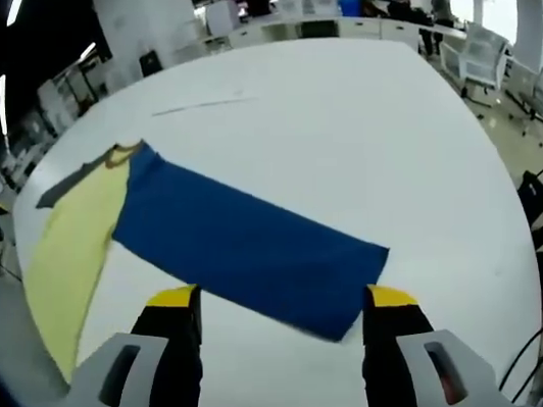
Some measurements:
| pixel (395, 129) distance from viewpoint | 252mm. |
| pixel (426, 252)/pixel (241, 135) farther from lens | Pixel (241, 135). |
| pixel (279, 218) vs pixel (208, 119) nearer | Pixel (279, 218). |
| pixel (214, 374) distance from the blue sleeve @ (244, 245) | 119mm. |
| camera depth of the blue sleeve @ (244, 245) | 192mm. |
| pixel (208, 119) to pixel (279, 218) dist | 272mm. |
